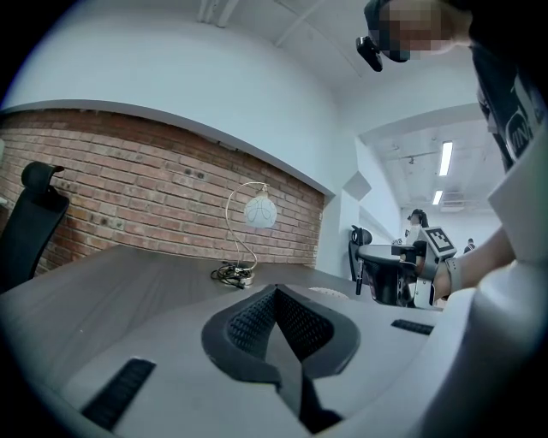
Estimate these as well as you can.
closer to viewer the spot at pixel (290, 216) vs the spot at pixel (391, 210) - the spot at pixel (290, 216)
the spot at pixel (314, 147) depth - 1.008m
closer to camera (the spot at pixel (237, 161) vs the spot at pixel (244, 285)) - the spot at pixel (244, 285)
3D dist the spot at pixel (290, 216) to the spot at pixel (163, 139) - 0.986m
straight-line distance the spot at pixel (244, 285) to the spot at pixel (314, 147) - 1.126m
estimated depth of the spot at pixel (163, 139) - 0.523m
